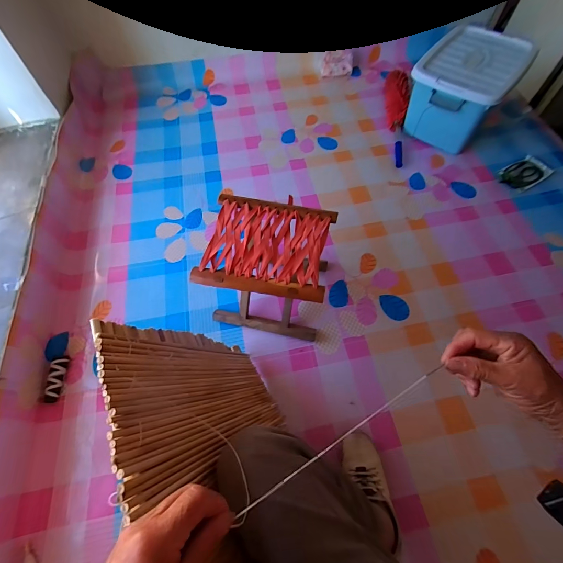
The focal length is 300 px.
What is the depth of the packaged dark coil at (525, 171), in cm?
106.2
